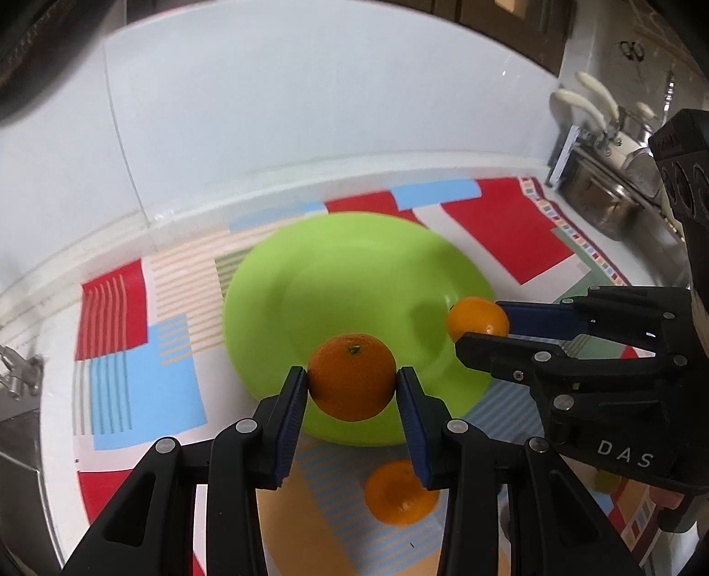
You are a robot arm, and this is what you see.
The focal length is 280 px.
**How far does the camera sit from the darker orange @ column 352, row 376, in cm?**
9.8 centimetres

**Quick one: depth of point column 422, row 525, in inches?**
4.7 inches

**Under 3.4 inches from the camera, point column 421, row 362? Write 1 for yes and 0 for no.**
0

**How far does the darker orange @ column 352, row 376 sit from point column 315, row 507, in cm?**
10.2 centimetres

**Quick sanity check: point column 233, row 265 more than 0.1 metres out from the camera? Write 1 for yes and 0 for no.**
1

